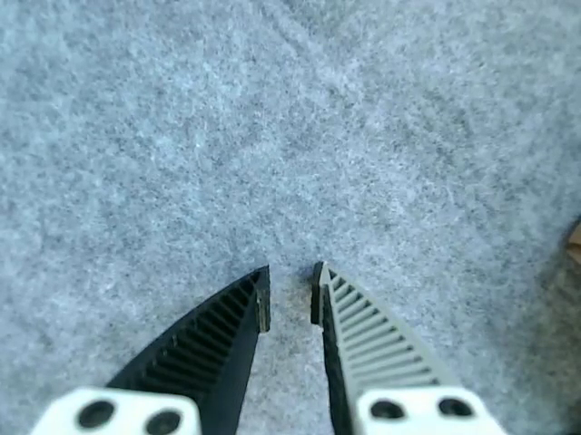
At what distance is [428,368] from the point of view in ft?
0.271

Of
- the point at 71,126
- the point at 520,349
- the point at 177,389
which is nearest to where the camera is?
the point at 177,389

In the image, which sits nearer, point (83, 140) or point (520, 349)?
point (83, 140)

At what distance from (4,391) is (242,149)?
0.098 metres

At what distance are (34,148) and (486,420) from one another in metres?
0.120

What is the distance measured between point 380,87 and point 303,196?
3.8 cm

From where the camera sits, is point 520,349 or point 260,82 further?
point 520,349

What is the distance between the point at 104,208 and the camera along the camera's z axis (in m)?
0.112

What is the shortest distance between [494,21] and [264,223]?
0.087 metres

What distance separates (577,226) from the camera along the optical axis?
0.426ft

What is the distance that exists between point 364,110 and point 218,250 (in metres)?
0.058

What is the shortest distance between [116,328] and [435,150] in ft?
0.347

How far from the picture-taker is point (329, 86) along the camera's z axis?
0.376 feet

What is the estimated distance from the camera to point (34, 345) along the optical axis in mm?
117

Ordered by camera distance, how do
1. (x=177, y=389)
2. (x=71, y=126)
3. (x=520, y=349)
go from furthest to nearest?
(x=520, y=349), (x=71, y=126), (x=177, y=389)

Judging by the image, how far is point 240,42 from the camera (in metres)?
0.110

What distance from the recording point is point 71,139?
10.9 centimetres

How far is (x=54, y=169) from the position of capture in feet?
0.360

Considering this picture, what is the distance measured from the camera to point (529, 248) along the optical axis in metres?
0.129

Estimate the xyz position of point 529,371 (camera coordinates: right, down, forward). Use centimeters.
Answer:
(7.9, 5.1, 13.5)

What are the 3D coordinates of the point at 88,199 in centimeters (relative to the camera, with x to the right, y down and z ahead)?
(-5.5, -0.5, 11.2)

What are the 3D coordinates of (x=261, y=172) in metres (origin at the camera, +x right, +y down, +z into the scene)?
(-0.008, -0.012, 0.115)
